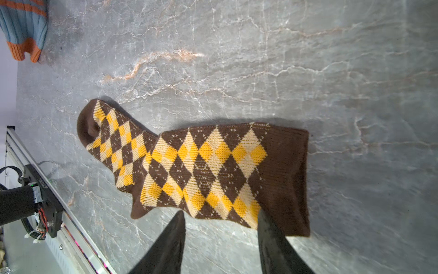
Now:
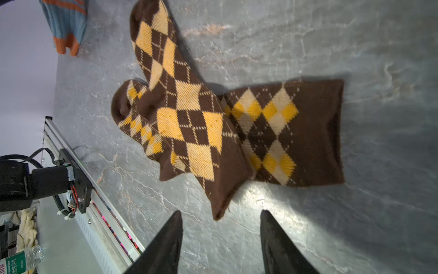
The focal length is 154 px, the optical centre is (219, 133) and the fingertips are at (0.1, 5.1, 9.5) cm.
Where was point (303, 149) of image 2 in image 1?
[272, 199]
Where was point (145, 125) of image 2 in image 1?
[115, 151]
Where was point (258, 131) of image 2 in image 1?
[228, 173]
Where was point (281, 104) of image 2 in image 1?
[250, 146]
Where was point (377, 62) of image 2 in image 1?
[347, 115]
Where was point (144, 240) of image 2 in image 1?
[119, 271]
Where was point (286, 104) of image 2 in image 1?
[255, 146]
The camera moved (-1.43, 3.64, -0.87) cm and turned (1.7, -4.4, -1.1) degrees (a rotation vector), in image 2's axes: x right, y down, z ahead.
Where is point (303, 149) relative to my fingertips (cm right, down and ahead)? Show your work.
Same point in image 1: (272, 199)
Lens distortion: small
Corrected for the turn = (272, 199) rotated by (-1.7, 4.4, 1.1) degrees = (285, 208)
Shift in y = 208 - 149 = 59 px
Pixels from centre = 208 - 133 = 75 px
Depth = (focal length * move down - pixels from centre * move ahead) / shift = (154 * 3.64 - 75 * (-0.87)) / 59 = (560.56 - (-65.25)) / 59 = 625.81 / 59 = 10.6 cm
Right of the camera = (x - centre x) * depth / focal length = (303 - 219) * 10.6 / 154 = 5.8 cm
Down from the camera = (y - centre y) * depth / focal length = (149 - 133) * 10.6 / 154 = 1.1 cm
From the fingertips = (right, down, depth) - fingertips = (5.8, 1.1, 10.6) - (0.1, 5.1, 9.5) = (5.7, -4.0, 1.1) cm
Between the fingers? no
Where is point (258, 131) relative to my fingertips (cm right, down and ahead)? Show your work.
Same point in image 1: (228, 173)
Lens distortion: small
Corrected for the turn = (228, 173) rotated by (-1.7, 4.4, 1.1) degrees = (239, 179)
Shift in y = 179 - 131 = 48 px
Pixels from centre = 179 - 133 = 46 px
Depth = (focal length * move down - pixels from centre * move ahead) / shift = (154 * 3.64 - 46 * (-0.87)) / 48 = (560.56 - (-40.02)) / 48 = 600.58 / 48 = 12.5 cm
Right of the camera = (x - centre x) * depth / focal length = (258 - 219) * 12.5 / 154 = 3.2 cm
Down from the camera = (y - centre y) * depth / focal length = (131 - 133) * 12.5 / 154 = -0.2 cm
From the fingertips = (right, down, depth) - fingertips = (3.2, -0.2, 12.5) - (0.1, 5.1, 9.5) = (3.1, -5.3, 3.0) cm
Between the fingers? no
